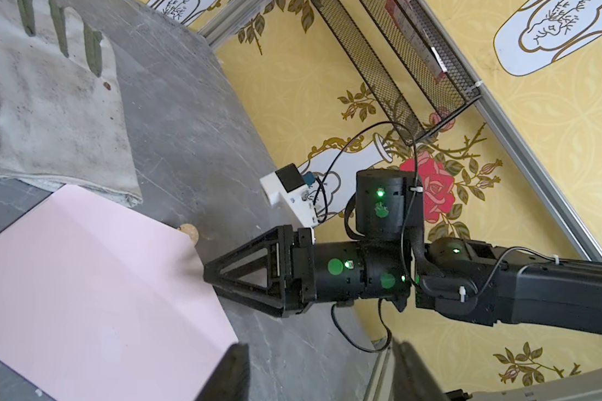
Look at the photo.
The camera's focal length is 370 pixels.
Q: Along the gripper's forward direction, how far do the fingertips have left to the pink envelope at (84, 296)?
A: 14.2 centimetres
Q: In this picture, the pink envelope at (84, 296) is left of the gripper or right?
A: left
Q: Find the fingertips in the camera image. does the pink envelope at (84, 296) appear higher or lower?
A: higher
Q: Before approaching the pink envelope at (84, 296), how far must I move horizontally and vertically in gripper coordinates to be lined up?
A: 17.6 centimetres to the left, then 12.8 centimetres down
